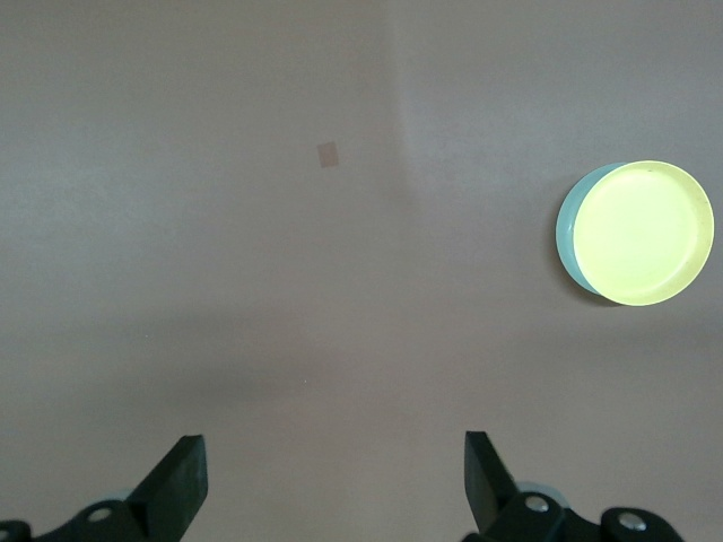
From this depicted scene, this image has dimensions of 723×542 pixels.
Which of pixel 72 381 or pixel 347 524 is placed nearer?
pixel 72 381

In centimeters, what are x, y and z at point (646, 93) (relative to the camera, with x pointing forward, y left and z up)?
(56.5, -36.7, 23.8)

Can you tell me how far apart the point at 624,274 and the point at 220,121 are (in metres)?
0.566

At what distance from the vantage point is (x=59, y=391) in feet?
1.964

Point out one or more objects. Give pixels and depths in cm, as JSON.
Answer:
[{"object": "green plate", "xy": [646, 233], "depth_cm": 57.4}]

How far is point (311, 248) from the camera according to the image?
0.581m

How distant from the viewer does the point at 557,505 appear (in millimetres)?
102

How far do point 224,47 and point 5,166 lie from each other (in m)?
0.320

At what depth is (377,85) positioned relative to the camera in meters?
0.554

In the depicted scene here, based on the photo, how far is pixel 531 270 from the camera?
1.947 ft

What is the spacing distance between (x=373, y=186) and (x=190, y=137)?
243 mm

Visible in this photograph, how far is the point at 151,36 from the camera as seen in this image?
53.9 centimetres

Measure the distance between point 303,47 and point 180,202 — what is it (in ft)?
0.826

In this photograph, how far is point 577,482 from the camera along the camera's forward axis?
2.093 feet

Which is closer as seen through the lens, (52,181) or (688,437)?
(52,181)

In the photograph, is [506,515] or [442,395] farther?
[442,395]

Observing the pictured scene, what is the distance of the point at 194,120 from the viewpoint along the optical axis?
0.554m

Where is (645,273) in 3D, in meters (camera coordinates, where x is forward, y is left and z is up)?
(0.582, -0.376, 0.003)
